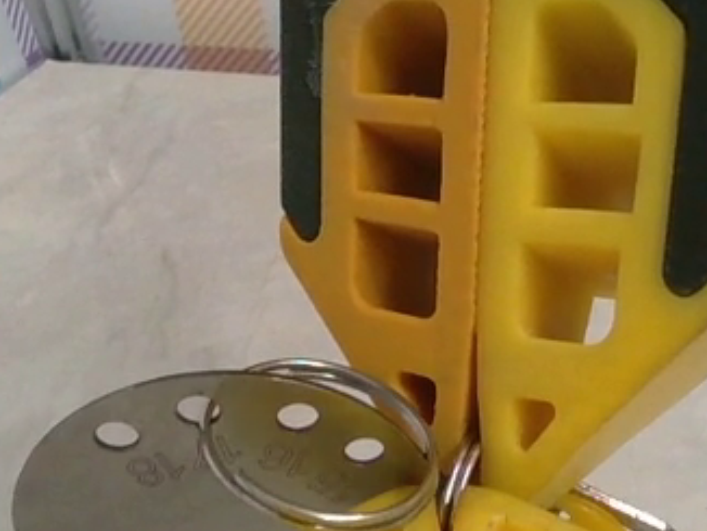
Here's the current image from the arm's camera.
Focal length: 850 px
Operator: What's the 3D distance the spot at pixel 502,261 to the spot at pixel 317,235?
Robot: 2.3 centimeters
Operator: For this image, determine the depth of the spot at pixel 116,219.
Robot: 55.9 centimeters
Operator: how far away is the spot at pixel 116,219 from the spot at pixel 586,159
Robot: 50.6 centimeters
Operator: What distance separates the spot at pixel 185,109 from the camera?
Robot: 67.8 centimeters
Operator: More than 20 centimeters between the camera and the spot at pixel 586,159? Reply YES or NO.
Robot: NO
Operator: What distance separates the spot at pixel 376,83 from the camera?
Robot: 9.4 centimeters
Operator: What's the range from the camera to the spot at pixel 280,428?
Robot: 9.0 centimeters
